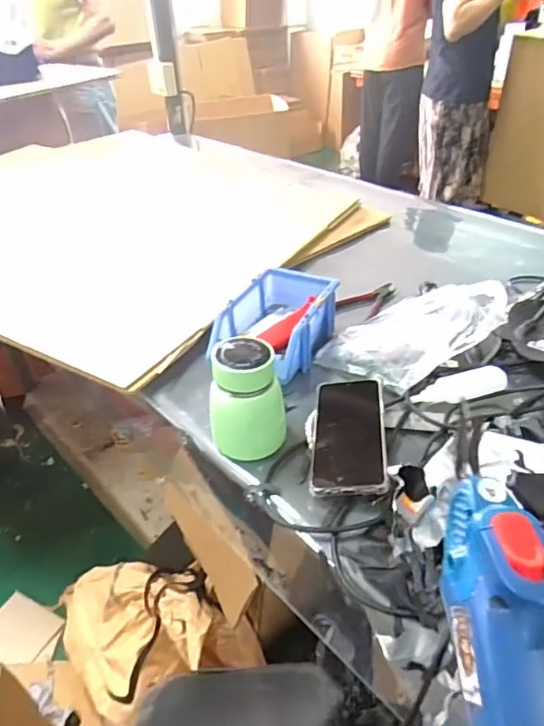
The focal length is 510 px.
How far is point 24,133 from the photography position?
2.04 metres

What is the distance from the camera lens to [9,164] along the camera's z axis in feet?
5.23

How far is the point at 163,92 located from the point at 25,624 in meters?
1.60

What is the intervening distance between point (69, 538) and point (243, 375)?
53.55 inches

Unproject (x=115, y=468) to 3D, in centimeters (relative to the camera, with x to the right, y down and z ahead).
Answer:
(-43.8, 29.4, 142.8)

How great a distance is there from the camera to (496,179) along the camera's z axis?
217.4cm

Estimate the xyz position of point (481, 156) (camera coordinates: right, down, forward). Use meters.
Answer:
(0.891, -0.878, 2.173)

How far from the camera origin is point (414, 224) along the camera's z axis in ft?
3.44

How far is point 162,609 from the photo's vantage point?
91.8 centimetres

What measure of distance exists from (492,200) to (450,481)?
6.774ft

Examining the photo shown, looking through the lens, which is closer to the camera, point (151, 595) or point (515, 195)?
point (151, 595)

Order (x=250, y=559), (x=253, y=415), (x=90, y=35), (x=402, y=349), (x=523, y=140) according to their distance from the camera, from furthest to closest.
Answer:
(x=90, y=35)
(x=523, y=140)
(x=250, y=559)
(x=402, y=349)
(x=253, y=415)

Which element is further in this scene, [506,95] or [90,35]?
[90,35]

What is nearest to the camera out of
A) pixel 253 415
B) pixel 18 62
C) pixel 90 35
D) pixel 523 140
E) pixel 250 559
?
pixel 253 415

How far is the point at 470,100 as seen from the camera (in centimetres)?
204.5

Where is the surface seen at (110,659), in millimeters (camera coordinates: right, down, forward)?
(-331, 607, 1047)

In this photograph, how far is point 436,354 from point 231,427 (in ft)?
0.85

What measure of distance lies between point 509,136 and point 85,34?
1.89m

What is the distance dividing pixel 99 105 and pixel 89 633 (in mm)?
2224

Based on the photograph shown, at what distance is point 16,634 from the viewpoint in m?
1.27

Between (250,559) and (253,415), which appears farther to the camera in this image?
(250,559)

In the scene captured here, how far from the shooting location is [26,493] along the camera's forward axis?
67.22 inches

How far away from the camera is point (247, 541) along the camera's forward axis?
0.85 meters
